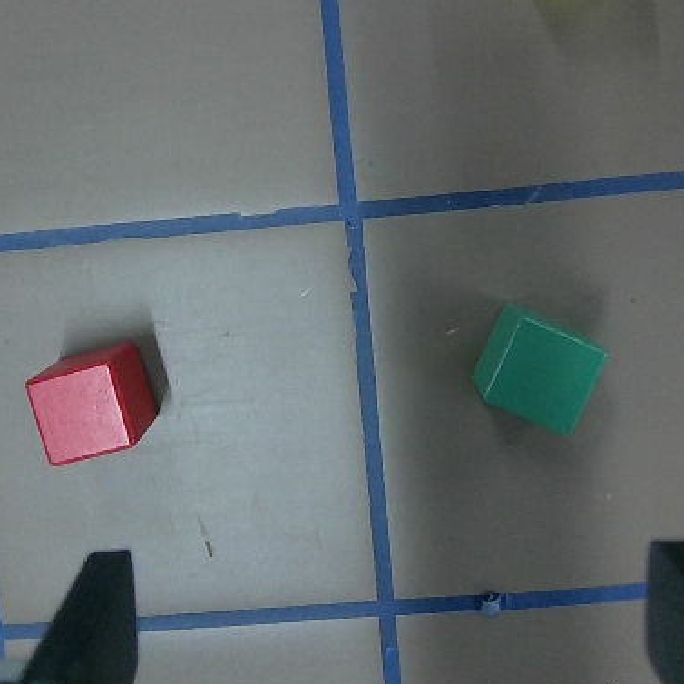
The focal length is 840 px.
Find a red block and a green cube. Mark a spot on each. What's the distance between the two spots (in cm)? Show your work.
Red block: at (93, 405), depth: about 44.8 cm
Green cube: at (537, 372), depth: about 43.3 cm
Offset across the image: about 23.4 cm
Depth offset = 44.8 - 43.3 = 1.5 cm
Distance = sqrt(offset across the image^2 + depth offset^2) = sqrt(23.4^2 + 1.5^2) = 23.4 cm
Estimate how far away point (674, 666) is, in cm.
13.4
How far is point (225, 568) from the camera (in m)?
0.507
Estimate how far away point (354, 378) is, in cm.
48.9
